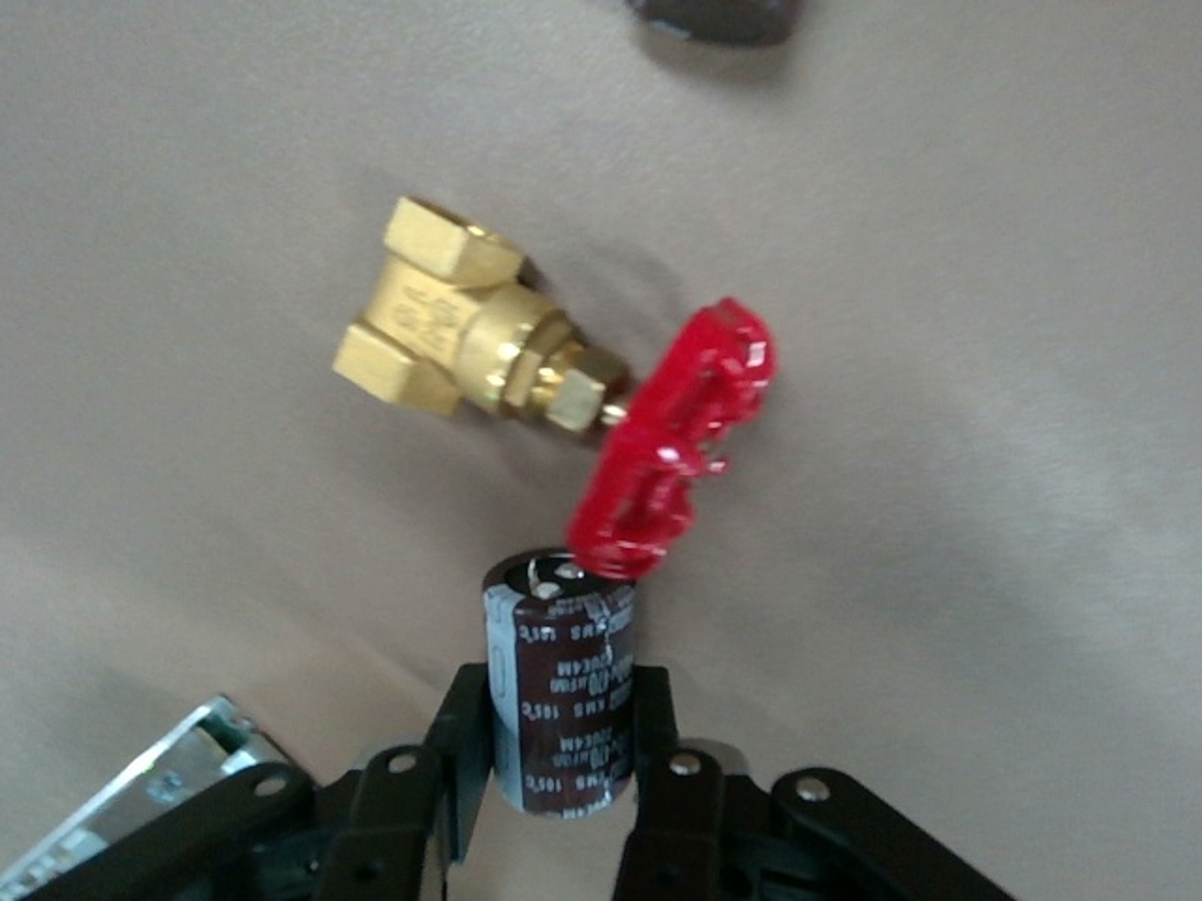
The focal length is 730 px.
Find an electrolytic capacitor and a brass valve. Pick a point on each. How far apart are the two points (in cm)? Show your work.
Electrolytic capacitor: pixel (558, 682), depth ≈ 13.7 cm
Brass valve: pixel (566, 402), depth ≈ 12.6 cm
Offset across the image ≈ 5.2 cm
Depth offset = 13.7 − 12.6 = 1.1 cm
Total distance = √(offset across the image² + depth offset²) = √(5.2² + 1.1²) = 5.3 cm
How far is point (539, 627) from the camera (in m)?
0.133
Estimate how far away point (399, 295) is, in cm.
12.7
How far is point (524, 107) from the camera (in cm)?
13.7
